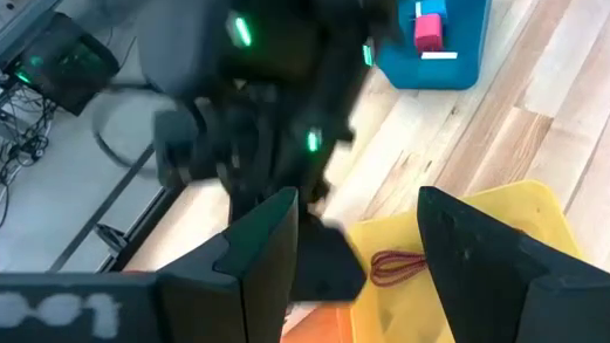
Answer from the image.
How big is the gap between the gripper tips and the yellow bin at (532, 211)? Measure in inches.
12.5 in.

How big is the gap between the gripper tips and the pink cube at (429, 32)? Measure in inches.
16.9 in.

